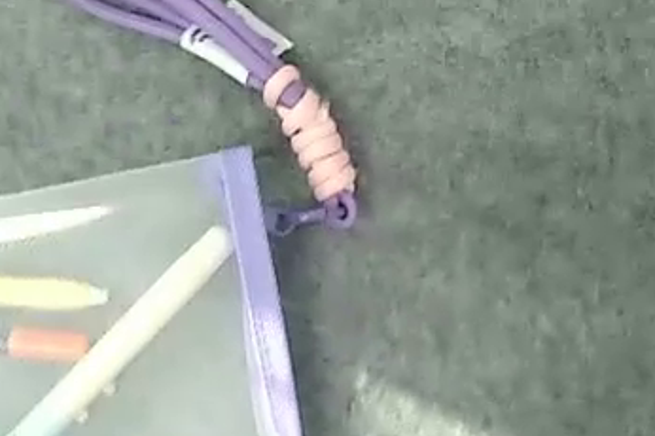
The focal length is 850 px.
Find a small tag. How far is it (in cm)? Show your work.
Pixel: (195, 38)
Opposite edges: (182, 32), (249, 76)
Apparent span = sqrt((249 - 182)^2 + (76 - 32)^2) = 80 px
True span ≈ 2.8 cm
Depth = focal length * true span / apparent span = 850 * 2.8 / 80 = 29.8 cm
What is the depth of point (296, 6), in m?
0.30
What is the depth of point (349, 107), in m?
0.30
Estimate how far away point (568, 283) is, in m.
0.30
